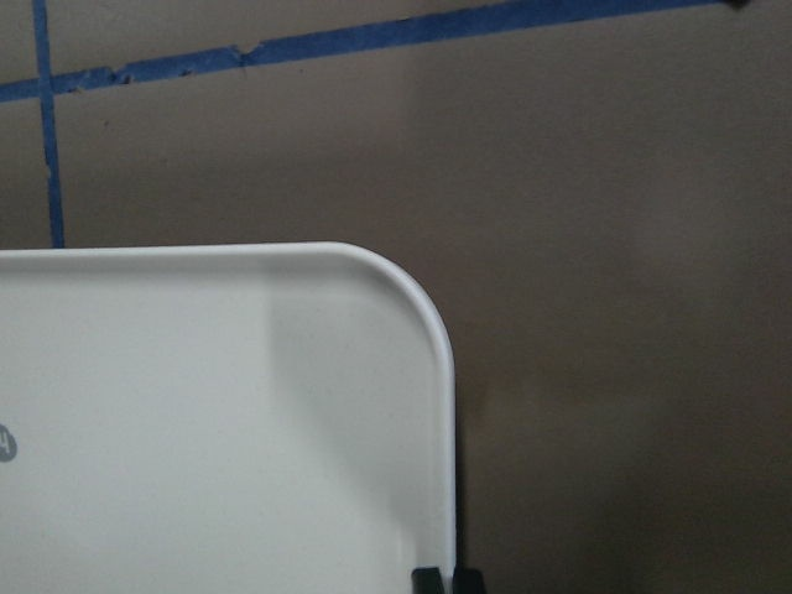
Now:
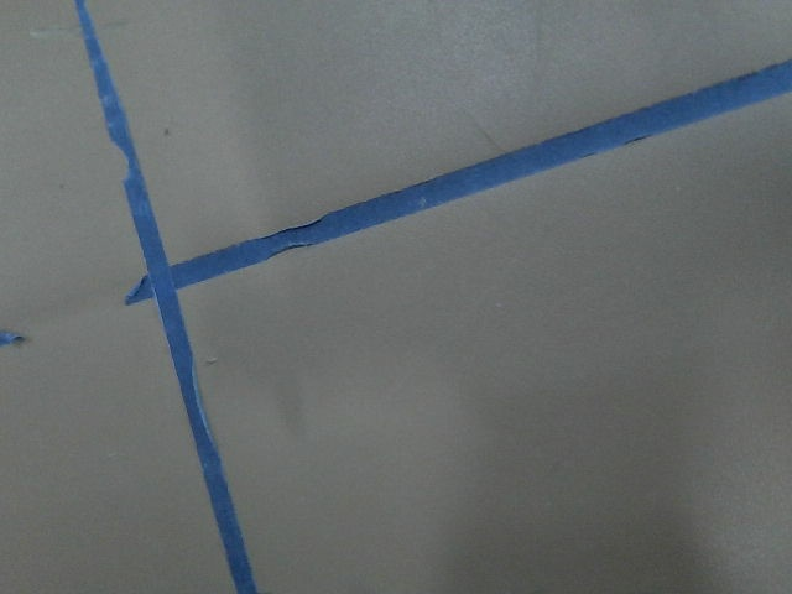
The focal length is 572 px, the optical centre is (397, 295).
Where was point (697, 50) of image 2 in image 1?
out of view
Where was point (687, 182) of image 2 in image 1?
out of view
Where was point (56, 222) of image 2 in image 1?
out of view
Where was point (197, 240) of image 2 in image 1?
out of view
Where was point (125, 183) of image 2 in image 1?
out of view
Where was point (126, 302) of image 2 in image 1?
out of view
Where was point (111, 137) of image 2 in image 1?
out of view
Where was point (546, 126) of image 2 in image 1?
out of view
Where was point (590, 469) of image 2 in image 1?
out of view
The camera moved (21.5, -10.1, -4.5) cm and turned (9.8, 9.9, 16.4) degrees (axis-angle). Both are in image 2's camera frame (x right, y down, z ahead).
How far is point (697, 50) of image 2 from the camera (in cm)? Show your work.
In image 1: out of view, so can't triangulate
Depth ≈ 19.3 cm
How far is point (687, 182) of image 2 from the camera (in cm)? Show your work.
In image 1: out of view, so can't triangulate
Depth ≈ 19.6 cm
